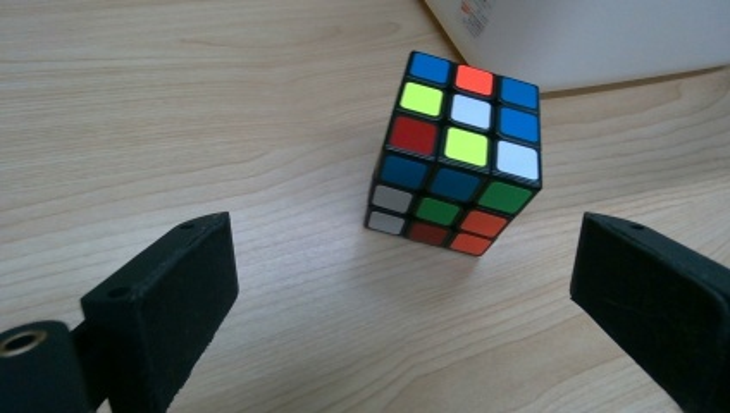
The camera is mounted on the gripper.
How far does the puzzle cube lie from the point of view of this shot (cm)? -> Its depth is about 12.7 cm.
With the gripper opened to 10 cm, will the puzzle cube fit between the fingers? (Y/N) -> Y
